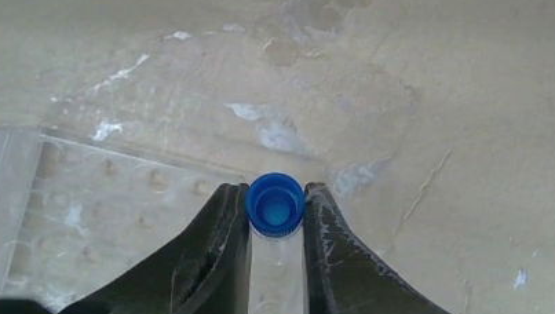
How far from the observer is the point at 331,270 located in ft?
0.298

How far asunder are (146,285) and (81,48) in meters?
0.191

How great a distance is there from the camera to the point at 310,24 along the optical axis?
25.4 cm

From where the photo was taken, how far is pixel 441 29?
0.256 m

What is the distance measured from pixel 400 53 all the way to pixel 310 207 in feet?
0.500

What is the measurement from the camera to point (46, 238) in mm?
256

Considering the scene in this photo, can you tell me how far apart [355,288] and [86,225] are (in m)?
0.196

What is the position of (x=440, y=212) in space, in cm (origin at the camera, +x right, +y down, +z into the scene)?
(7.1, 2.4, 26.0)

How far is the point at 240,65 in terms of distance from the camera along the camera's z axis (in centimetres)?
25.5

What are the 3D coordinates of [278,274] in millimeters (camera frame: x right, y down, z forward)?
(1, 49, 258)

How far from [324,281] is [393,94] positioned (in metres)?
0.181

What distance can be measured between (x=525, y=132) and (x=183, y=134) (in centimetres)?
15.1

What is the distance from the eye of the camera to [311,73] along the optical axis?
0.838ft

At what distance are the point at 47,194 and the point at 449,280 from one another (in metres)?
0.176

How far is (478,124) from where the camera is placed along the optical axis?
0.258 metres

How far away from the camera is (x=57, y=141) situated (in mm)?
254

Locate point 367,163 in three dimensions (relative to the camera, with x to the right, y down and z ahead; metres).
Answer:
(0.039, 0.002, 0.258)

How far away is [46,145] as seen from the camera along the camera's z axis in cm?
25.4
